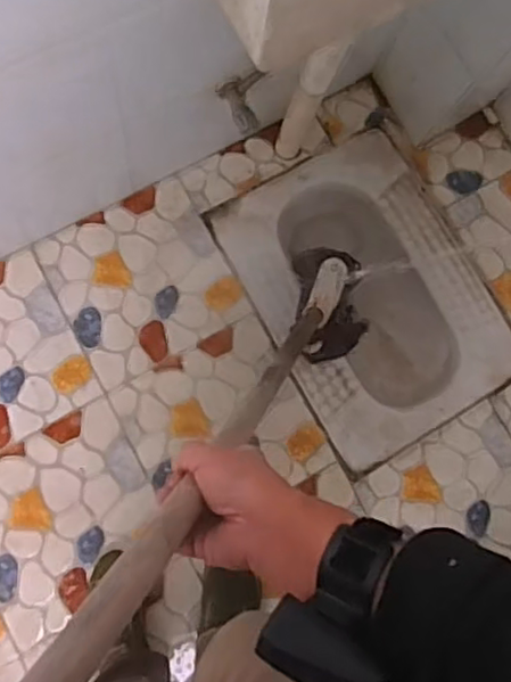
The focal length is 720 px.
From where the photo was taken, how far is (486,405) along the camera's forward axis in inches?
53.92

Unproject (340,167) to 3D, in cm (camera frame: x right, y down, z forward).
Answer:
(17.2, -35.1, 140.8)

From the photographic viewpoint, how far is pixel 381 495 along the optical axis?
1316mm

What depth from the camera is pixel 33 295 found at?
128.3 centimetres

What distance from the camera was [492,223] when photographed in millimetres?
1394

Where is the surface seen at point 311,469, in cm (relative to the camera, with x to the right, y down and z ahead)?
(9.9, 21.7, 131.8)

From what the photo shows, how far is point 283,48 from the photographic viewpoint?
2.477 ft

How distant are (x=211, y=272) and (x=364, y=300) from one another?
0.33 metres

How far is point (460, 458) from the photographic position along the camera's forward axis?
4.412 ft

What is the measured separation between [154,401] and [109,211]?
1.166 ft

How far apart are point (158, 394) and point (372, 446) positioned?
394 mm

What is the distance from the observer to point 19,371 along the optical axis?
1.28m

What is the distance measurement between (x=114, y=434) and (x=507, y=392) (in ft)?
2.37

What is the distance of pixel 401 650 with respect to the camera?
17.02 inches

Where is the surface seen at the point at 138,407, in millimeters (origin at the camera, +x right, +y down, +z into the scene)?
(-204, 106, 1291)

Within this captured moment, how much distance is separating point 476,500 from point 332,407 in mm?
300

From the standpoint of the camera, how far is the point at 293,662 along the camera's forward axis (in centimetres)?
43.0
